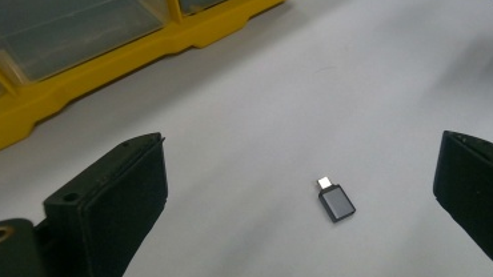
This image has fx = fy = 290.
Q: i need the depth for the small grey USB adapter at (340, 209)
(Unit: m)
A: Looks like 0.164m.
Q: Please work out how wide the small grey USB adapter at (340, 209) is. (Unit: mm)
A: Looks like 14mm.
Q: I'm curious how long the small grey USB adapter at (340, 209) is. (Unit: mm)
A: My estimate is 26mm.
